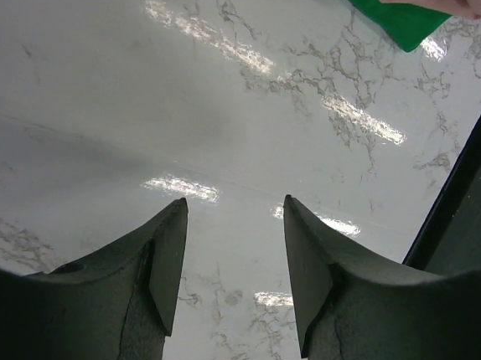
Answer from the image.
In this image, the green cloth at x=406, y=23 sits on the gripper's right.
